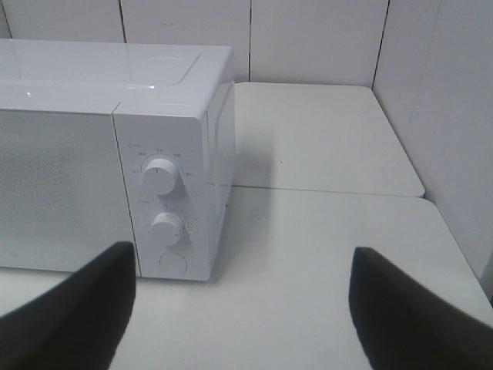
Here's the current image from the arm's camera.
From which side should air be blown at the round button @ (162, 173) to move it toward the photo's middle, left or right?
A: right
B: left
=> B
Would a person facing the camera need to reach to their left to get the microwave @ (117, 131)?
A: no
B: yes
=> A
